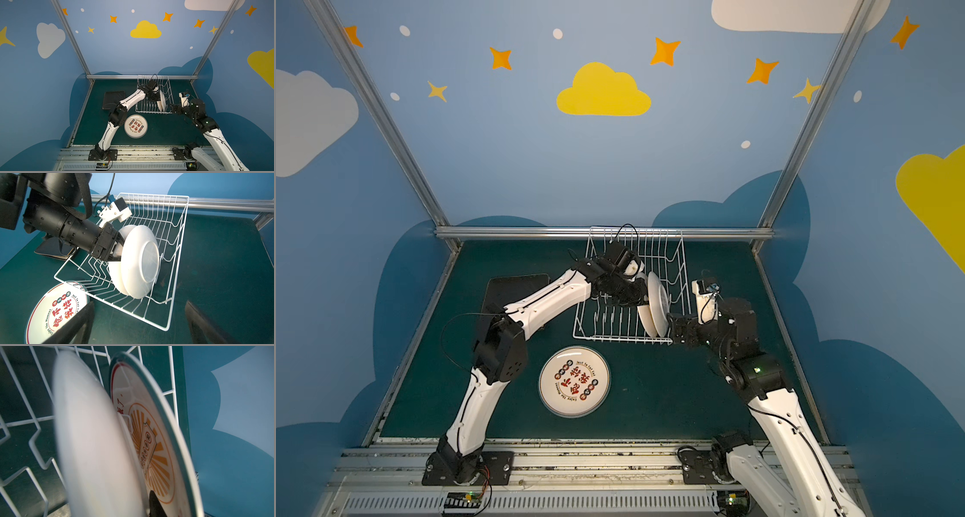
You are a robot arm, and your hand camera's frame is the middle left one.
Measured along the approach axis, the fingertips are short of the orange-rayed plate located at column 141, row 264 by 138mm.
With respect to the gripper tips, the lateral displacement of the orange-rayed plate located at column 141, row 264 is 10mm to the right.
